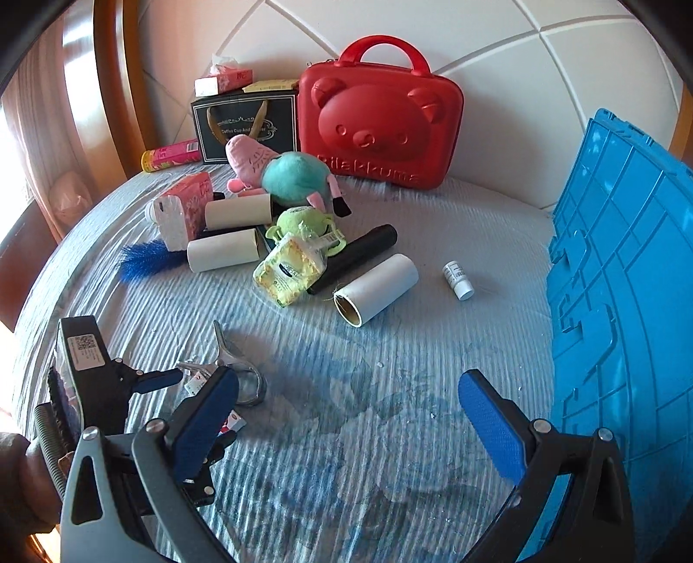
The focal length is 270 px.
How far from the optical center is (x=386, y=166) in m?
0.45

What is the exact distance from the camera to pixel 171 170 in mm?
564

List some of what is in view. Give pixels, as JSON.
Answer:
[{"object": "padded headboard", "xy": [519, 56]}]

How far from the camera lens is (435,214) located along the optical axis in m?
0.46

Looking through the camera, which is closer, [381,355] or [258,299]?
[381,355]

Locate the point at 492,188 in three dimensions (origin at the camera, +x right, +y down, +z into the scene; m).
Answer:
(0.367, -0.265, 0.556)

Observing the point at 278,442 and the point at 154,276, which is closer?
the point at 278,442

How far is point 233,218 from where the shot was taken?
1.156 ft

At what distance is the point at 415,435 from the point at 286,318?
0.20 m

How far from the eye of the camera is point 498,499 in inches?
7.24

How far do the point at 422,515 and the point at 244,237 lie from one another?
0.39 meters

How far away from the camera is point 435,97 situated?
32.4 cm

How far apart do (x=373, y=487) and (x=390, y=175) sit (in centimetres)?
49.1

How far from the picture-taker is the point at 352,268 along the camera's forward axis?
35.5 cm

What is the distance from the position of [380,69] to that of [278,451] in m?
0.55

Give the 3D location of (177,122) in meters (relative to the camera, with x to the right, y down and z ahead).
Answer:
(-0.549, -0.561, 0.606)

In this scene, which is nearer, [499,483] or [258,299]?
[499,483]

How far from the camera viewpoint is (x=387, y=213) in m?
0.45
